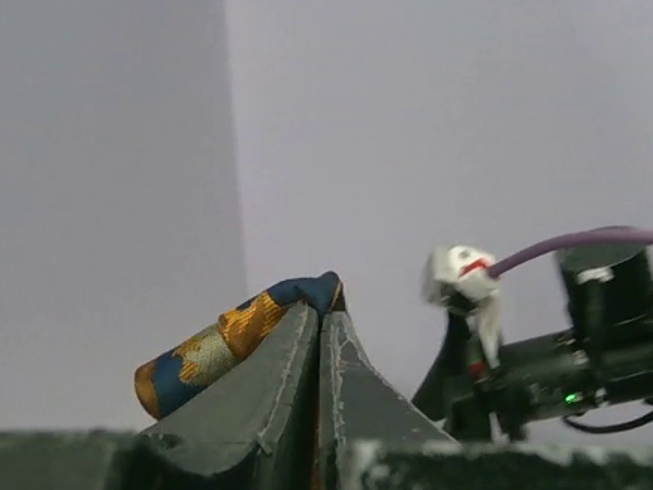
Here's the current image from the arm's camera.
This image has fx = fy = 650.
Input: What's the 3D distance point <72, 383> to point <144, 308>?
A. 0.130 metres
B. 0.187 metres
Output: A
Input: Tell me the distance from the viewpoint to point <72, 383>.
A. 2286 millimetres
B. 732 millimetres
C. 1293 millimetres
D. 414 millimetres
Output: B
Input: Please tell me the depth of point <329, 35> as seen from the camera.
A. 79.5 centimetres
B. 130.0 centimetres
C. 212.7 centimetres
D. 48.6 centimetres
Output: A
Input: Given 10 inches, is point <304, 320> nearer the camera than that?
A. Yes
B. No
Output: A
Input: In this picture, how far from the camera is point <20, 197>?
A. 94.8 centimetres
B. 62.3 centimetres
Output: B
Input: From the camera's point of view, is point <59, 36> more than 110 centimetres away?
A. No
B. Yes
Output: A
